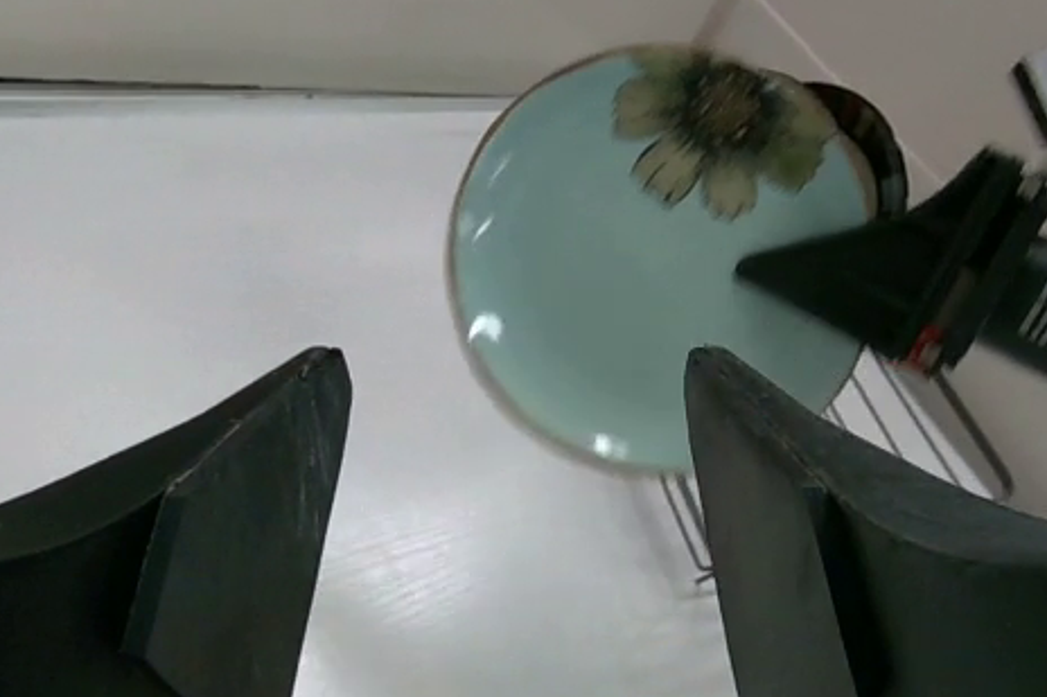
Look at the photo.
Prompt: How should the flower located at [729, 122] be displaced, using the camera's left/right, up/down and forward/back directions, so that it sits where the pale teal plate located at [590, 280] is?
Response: 2.5 in to the left, then 2.9 in down, then 0.1 in forward

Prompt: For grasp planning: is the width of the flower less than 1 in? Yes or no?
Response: No

